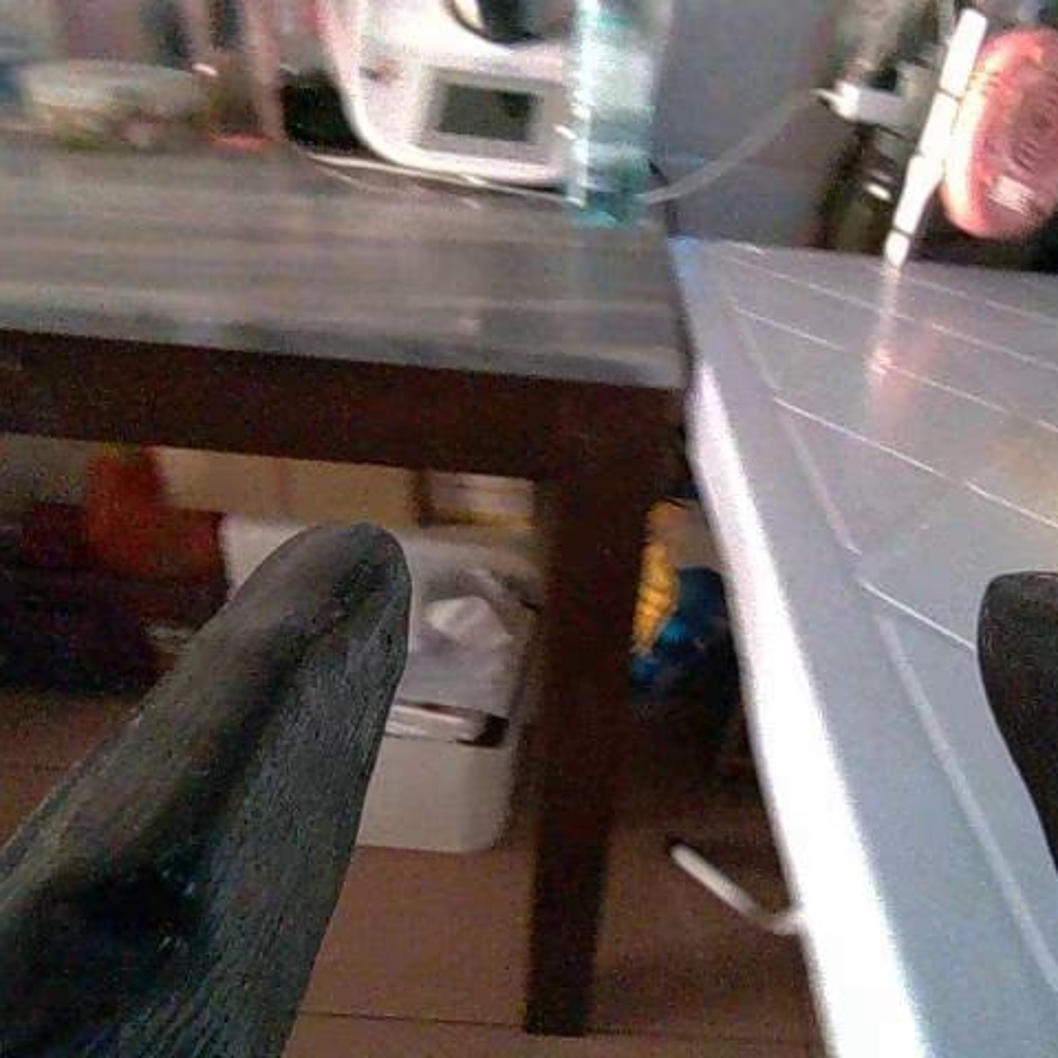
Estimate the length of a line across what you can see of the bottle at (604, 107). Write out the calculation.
Real size ~ 6.6 cm
Edges: (571, 103), (652, 113)
Size in pixels = sqrt((652 - 571)**2 + (113 - 103)**2) = 82 px
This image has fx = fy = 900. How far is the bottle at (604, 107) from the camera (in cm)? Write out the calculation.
Distance = focal length * real size / size in pixels = 900 * 6.6 / 82 = 72.4 cm
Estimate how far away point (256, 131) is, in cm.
92.7
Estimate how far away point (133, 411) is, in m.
0.520
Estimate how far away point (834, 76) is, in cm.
92.3
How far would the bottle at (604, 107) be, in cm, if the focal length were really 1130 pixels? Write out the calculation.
Distance = focal length * real size / size in pixels = 1130 * 6.6 / 82 = 91.0 cm
